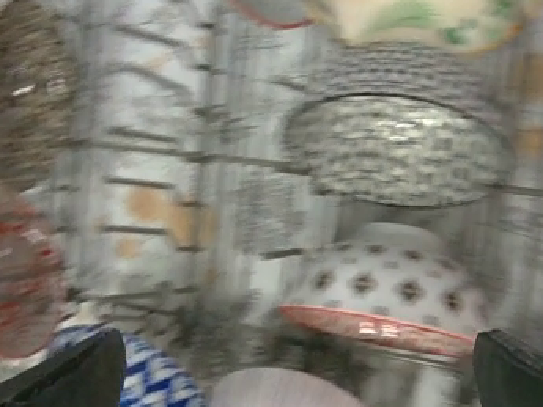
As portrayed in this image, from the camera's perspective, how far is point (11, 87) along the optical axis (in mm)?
400

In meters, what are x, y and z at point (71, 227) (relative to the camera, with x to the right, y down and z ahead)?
(-0.157, 0.019, 0.489)

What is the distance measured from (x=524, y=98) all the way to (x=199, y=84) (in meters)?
0.221

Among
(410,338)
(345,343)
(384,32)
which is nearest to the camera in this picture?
(410,338)

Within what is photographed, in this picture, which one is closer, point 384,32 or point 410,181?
point 410,181

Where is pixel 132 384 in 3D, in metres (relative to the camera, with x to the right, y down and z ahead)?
(-0.078, 0.101, 0.340)

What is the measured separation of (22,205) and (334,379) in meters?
0.238

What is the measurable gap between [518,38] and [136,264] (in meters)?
0.307

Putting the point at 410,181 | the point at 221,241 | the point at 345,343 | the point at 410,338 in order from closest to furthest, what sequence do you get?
the point at 410,338 < the point at 410,181 < the point at 345,343 < the point at 221,241

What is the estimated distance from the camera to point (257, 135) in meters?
0.437

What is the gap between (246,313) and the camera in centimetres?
44.0

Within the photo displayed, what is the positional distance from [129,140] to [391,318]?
0.270 meters

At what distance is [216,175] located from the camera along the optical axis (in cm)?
44.8

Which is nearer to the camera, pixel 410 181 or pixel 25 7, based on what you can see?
pixel 410 181

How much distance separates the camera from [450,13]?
35.0 centimetres

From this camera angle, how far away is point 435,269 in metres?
0.295

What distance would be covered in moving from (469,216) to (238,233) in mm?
160

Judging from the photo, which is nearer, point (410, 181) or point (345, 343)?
point (410, 181)

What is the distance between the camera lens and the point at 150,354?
352 mm

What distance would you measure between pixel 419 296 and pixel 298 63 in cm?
20.6

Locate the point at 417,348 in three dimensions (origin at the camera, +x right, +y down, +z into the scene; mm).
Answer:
(74, 74, 307)

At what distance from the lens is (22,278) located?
0.428 meters

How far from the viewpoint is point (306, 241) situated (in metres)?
0.425
